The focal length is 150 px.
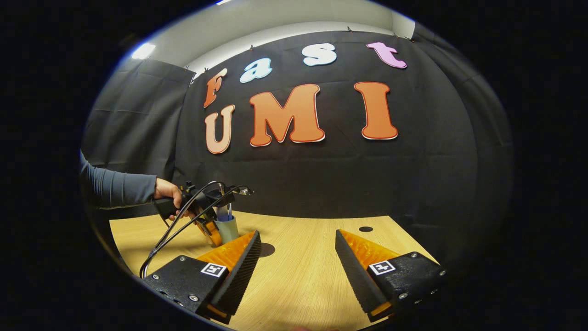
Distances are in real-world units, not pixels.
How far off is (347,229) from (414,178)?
35.8 centimetres

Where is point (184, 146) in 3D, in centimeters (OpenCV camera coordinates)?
(-85.2, -20.1, 88.6)

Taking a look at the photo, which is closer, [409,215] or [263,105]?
[409,215]

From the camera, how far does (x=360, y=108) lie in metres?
0.501

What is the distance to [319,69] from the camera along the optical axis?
537 mm

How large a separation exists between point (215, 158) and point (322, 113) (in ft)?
2.199

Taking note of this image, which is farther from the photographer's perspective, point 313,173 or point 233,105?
point 233,105

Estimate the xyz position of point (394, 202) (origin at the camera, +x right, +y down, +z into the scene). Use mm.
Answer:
(409, 150, 497)

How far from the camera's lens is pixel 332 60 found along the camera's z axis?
509mm

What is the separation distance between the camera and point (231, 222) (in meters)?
0.366

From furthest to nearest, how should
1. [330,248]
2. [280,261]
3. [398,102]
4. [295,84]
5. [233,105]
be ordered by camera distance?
[233,105] → [295,84] → [398,102] → [330,248] → [280,261]

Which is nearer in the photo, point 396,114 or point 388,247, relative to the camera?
point 388,247

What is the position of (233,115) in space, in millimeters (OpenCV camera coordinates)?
(-349, -349, 725)

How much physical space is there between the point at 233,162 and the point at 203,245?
531mm

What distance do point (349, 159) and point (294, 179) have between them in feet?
0.822

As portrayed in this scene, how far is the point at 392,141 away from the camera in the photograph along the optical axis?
18.67 inches

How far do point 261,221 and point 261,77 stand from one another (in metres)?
0.822

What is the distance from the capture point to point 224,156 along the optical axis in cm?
76.9

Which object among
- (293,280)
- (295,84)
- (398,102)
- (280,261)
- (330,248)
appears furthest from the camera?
(295,84)

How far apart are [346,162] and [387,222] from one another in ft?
1.052

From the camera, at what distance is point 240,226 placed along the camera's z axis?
19.75 inches

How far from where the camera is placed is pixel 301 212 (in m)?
0.636

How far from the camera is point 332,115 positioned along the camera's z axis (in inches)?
21.33
